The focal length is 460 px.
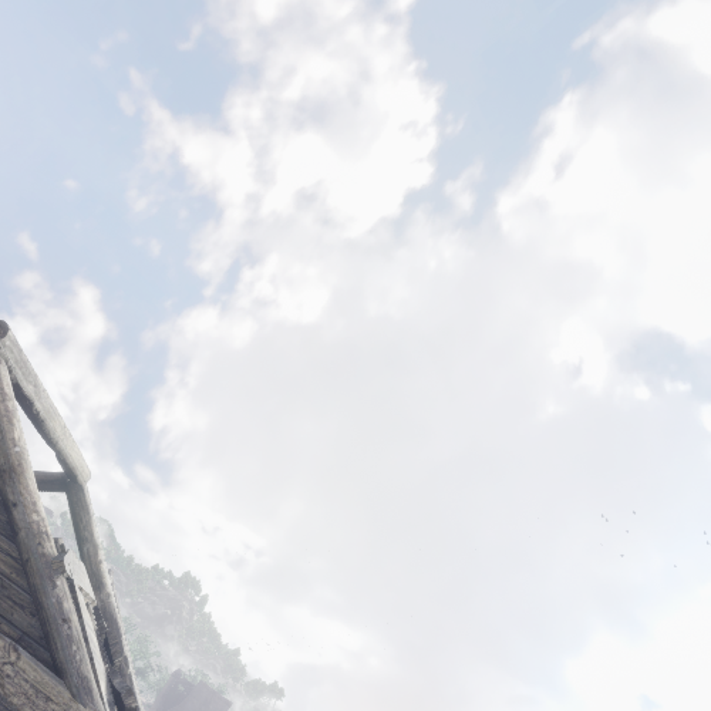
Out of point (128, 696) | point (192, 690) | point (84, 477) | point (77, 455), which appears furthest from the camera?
point (192, 690)

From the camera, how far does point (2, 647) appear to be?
4.19 metres

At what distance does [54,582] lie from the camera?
4691 millimetres

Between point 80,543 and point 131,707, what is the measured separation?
5.04 m

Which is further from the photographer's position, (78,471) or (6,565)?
(78,471)

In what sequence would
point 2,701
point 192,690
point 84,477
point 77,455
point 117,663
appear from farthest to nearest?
1. point 192,690
2. point 84,477
3. point 77,455
4. point 117,663
5. point 2,701

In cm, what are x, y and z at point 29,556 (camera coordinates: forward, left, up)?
(471, 375, -232)

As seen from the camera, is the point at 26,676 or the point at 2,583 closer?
the point at 26,676

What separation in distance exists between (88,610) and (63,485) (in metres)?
4.22

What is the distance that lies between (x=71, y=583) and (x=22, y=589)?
0.50 m

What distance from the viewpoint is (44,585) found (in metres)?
4.62

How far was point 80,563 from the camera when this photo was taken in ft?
18.5

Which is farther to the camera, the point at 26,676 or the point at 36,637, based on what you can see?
the point at 36,637

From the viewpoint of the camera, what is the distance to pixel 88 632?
4.94m

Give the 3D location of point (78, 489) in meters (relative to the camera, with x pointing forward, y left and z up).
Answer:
(9.37, 6.19, -3.02)

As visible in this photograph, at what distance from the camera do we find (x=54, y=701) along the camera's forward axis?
13.4ft

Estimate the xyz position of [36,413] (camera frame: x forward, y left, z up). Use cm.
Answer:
(718, 545, -101)

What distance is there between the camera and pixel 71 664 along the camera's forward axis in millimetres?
4328

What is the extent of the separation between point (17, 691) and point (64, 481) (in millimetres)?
6204

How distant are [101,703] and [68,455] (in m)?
5.47

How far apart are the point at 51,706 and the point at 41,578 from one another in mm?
1264

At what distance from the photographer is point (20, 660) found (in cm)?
419

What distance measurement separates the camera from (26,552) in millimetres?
4731
